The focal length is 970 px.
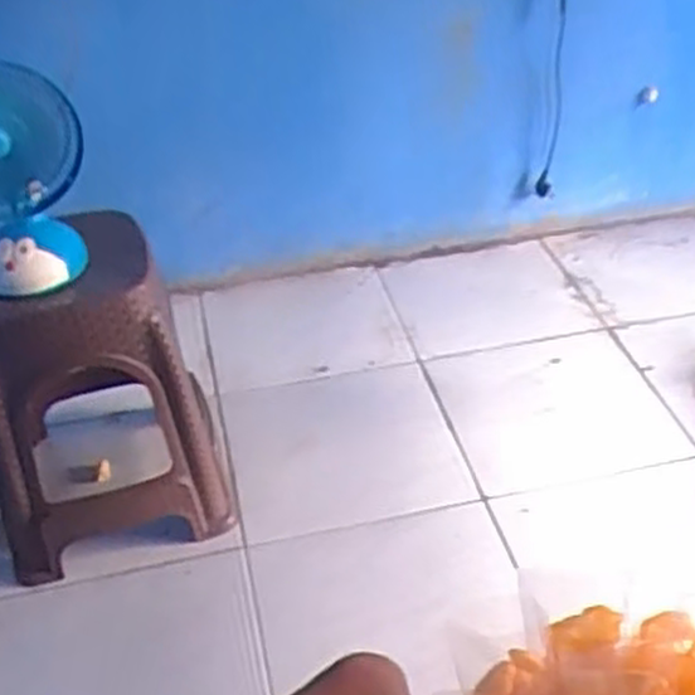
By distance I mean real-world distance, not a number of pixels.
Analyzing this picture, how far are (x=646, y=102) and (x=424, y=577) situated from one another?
137.3cm

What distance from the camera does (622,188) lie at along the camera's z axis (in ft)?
8.34

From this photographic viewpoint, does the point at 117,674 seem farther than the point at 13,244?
Yes

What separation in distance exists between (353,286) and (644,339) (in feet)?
2.23

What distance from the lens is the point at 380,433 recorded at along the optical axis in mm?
1941

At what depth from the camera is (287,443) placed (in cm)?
204.5

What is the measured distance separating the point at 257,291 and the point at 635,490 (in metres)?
0.95

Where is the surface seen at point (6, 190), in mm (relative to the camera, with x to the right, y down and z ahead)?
(-469, -216, 1372)

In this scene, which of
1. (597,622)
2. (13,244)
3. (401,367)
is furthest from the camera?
(401,367)

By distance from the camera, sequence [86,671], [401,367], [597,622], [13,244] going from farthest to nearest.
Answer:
[401,367] → [86,671] → [13,244] → [597,622]

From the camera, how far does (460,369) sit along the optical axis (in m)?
2.01

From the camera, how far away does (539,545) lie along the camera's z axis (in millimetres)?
1636

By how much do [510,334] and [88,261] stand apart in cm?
112.4

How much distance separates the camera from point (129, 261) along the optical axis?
1406mm

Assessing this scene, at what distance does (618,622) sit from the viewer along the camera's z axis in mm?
743

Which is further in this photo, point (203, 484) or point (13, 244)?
point (203, 484)

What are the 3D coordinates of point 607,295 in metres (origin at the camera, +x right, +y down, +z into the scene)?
(0.603, -0.121, 2.239)

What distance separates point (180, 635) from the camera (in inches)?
61.47

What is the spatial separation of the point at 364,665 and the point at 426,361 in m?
1.28

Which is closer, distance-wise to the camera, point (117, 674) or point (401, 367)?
point (117, 674)

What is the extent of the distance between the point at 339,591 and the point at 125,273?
63.2 cm

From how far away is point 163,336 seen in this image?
4.738 ft

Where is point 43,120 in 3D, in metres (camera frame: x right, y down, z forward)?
(-0.409, -0.305, 1.340)
